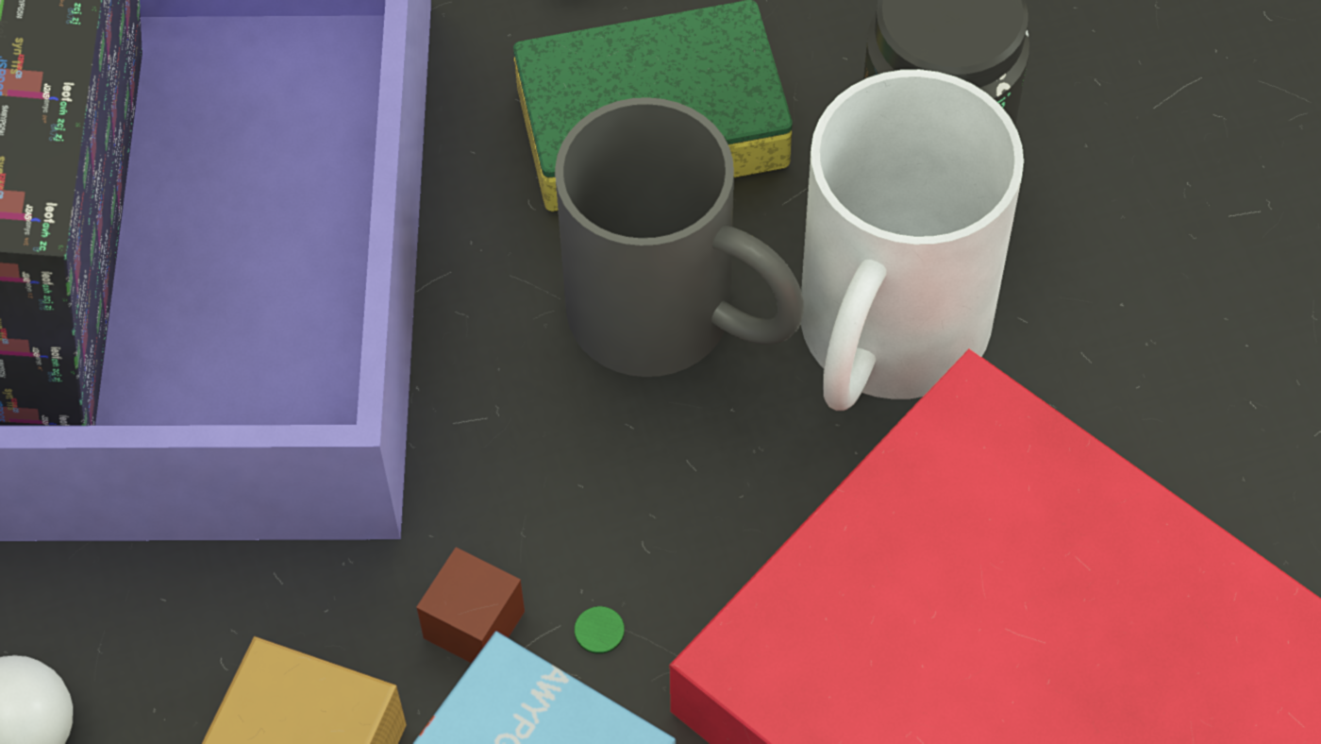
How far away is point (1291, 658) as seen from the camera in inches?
35.88

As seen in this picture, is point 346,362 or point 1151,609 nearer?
point 1151,609

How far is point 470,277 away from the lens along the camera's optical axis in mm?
1048

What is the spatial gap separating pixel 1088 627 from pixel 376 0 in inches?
16.37

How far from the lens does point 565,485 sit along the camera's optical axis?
1.00m

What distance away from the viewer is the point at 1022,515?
0.94 metres

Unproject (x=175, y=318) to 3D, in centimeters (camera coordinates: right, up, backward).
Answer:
(-19.6, 2.2, -103.6)

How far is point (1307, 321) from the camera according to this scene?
1033mm

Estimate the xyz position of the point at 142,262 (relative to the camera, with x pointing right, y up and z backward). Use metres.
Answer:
(-0.212, 0.045, -1.050)

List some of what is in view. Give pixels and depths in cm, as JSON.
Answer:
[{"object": "block", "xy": [469, 605], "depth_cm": 94.3}, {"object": "mug", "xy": [663, 279], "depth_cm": 96.2}]

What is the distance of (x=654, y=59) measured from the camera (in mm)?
1064

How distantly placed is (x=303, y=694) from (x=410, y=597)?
0.250 feet

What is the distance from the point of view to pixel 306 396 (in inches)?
40.05

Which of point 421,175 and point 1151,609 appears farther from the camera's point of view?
point 421,175

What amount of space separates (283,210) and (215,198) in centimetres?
2.9

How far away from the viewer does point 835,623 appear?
92.0cm

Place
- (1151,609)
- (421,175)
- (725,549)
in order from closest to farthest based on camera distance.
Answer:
(1151,609) → (725,549) → (421,175)

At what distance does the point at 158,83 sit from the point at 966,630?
427 millimetres
